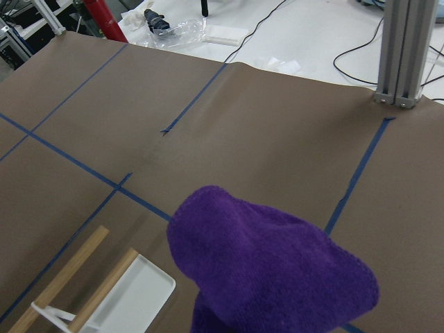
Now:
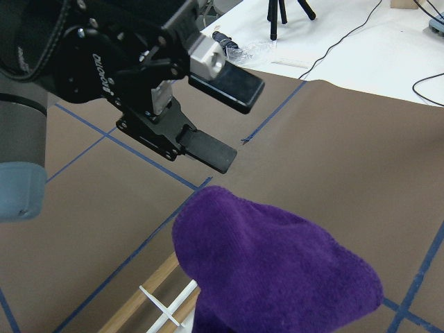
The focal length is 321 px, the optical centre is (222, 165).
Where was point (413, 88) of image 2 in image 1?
[334, 63]
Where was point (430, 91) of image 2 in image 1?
[350, 65]
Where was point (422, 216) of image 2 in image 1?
[319, 199]
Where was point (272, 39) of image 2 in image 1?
[204, 15]
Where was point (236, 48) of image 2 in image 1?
[166, 28]
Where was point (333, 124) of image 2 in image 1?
[248, 109]
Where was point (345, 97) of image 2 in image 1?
[262, 79]
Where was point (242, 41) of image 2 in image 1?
[174, 20]
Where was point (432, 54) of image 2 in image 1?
[354, 25]
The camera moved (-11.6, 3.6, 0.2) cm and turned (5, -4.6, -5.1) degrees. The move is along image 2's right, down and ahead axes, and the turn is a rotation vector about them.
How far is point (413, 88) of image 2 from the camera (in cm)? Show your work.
Match in image 1: (334, 63)
Lens distortion: small
With the camera's turn undone = (334, 63) rotated by (-5, 4.6, 5.1) degrees = (368, 102)
Disparity in x = 368 - 413 = -45 px
Pixels from centre = 368 - 222 = 146 px
Depth = (focal length * move right - pixels from centre * move ahead) / disparity = (321 * (-11.6) - 146 * 0.2) / (-45) = (-3723.6 - 29.2) / (-45) = -3752.8 / (-45) = 83.4 cm
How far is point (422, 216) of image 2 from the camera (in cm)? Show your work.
Match in image 1: (319, 199)
Lens distortion: small
With the camera's turn undone = (319, 199) rotated by (-5, 4.6, 5.1) degrees = (345, 239)
Disparity in x = 345 - 422 = -77 px
Pixels from centre = 345 - 222 = 123 px
Depth = (focal length * move right - pixels from centre * move ahead) / disparity = (321 * (-11.6) - 123 * 0.2) / (-77) = (-3723.6 - 24.6) / (-77) = -3748.2 / (-77) = 48.7 cm
